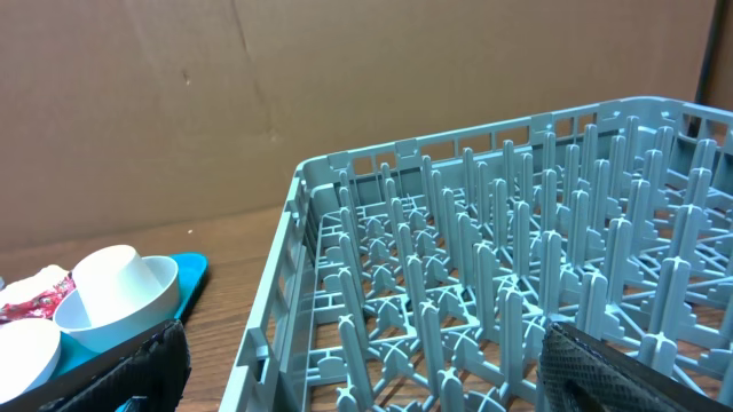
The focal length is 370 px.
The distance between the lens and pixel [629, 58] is 55 centimetres.
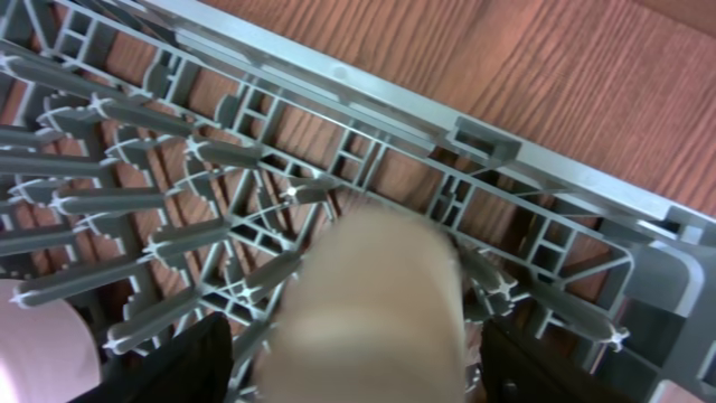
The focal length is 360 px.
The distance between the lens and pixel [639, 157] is 24 centimetres.
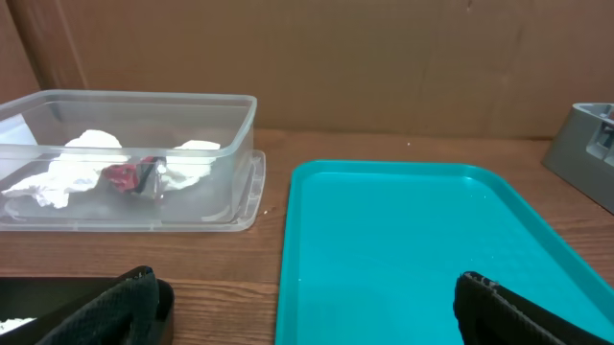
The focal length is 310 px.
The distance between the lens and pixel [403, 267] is 32 centimetres.
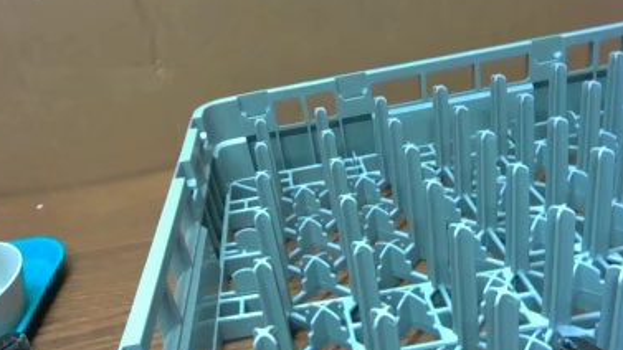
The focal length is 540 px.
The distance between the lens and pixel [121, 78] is 59 centimetres.
